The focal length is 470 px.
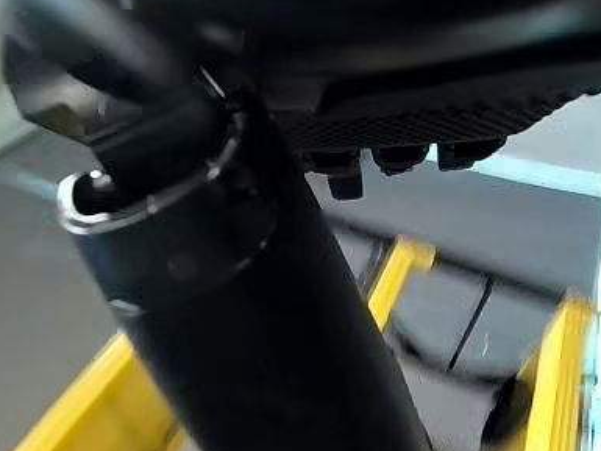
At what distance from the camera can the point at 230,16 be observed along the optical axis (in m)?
0.06

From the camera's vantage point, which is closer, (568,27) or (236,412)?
(568,27)

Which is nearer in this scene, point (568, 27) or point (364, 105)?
point (568, 27)

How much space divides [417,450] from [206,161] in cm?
6.6

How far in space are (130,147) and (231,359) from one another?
0.106 feet

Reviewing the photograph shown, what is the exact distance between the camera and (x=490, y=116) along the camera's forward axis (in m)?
0.08

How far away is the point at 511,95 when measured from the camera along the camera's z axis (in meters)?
0.07

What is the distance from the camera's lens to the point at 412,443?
0.280ft

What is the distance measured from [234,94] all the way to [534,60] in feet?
0.12

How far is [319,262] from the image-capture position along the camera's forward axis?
7.3 centimetres

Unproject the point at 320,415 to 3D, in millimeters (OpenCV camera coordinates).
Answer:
(3, 31, 75)

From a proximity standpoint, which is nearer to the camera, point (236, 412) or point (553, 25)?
point (553, 25)

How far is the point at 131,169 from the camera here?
0.07 metres

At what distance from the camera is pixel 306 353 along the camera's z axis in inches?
2.83

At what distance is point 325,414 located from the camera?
0.246ft

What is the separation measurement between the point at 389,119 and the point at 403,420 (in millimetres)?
54

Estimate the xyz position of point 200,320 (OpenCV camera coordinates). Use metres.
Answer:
(-0.014, 0.013, 0.067)

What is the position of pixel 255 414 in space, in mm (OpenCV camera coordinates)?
(-7, 30, 73)

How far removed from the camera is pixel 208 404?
0.07 metres
